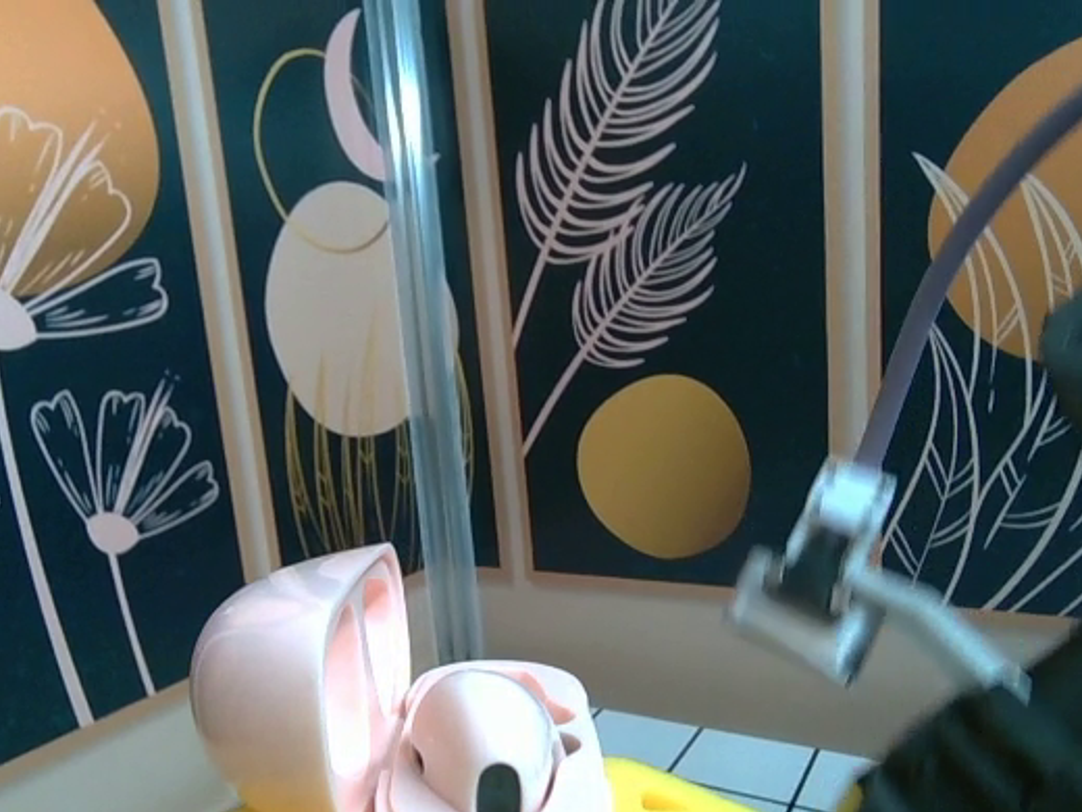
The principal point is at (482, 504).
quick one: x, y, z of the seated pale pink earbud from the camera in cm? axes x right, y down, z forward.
(0.0, 1.9, 6.9)
